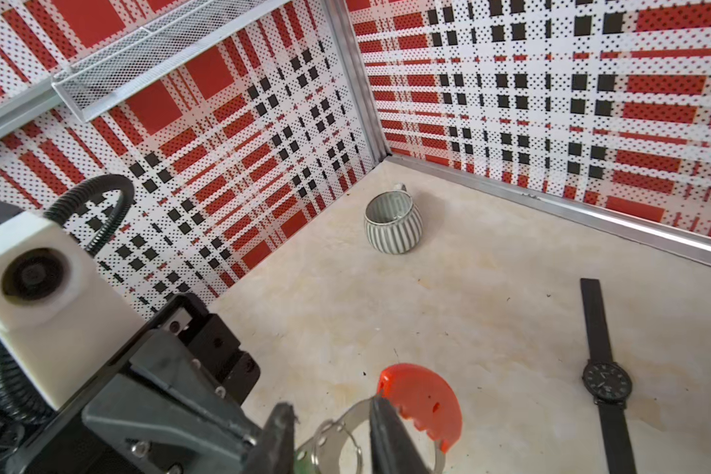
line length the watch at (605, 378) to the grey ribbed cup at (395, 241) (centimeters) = 31
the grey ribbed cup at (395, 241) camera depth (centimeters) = 56
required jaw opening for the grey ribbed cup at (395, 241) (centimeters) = 9
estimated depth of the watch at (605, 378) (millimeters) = 349
